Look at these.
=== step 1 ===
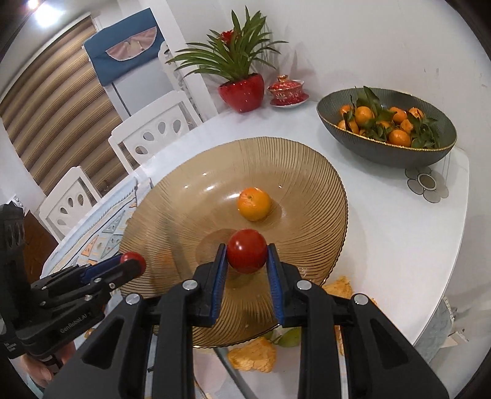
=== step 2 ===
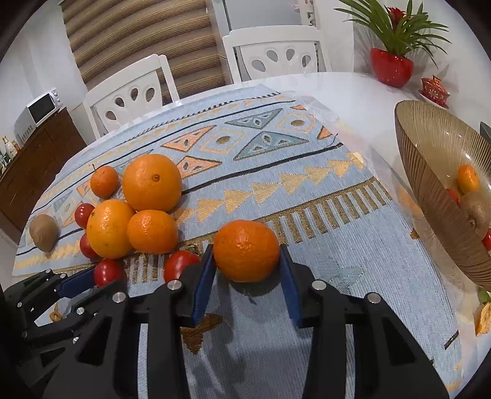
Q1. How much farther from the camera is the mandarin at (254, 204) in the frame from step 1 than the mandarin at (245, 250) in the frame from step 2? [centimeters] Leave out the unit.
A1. 14.0

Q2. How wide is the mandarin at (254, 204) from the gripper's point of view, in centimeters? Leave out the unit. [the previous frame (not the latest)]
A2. 4.7

